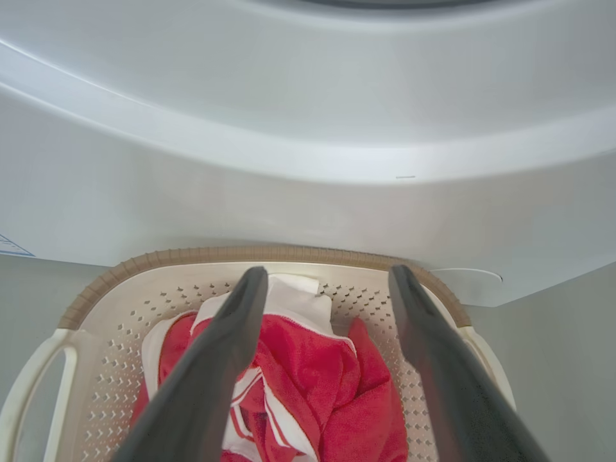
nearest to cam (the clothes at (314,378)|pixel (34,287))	clothes at (314,378)
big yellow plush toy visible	false
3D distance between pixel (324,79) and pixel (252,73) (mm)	34
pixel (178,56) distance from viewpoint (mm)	138
